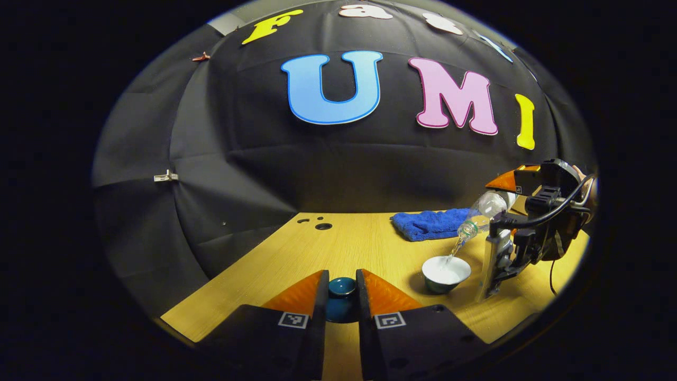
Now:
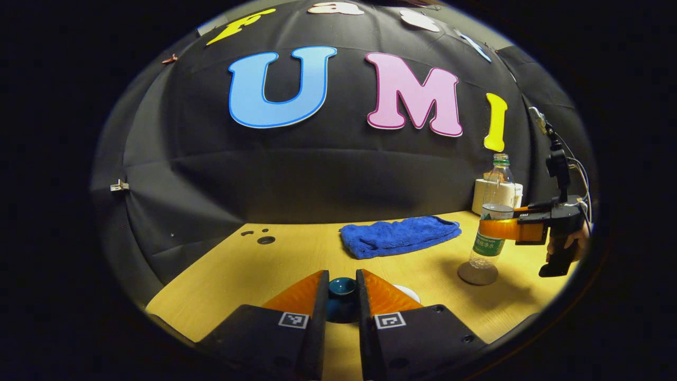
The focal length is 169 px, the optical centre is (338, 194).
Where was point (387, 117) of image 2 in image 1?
[434, 117]
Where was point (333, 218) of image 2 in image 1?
[384, 207]
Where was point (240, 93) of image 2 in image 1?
[299, 92]
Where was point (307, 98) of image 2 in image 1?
[363, 98]
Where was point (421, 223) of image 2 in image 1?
[463, 213]
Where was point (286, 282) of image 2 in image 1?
[350, 260]
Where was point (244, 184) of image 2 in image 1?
[303, 175]
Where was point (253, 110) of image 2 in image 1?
[314, 108]
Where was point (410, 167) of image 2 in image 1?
[454, 162]
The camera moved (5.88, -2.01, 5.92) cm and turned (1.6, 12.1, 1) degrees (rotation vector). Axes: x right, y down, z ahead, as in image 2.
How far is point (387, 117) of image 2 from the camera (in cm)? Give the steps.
Same point in image 1: (434, 117)
Lens distortion: too large to triangulate
Depth: about 41.9 cm
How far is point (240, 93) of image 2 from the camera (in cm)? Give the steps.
Same point in image 1: (299, 92)
Lens distortion: too large to triangulate
Depth: about 33.6 cm
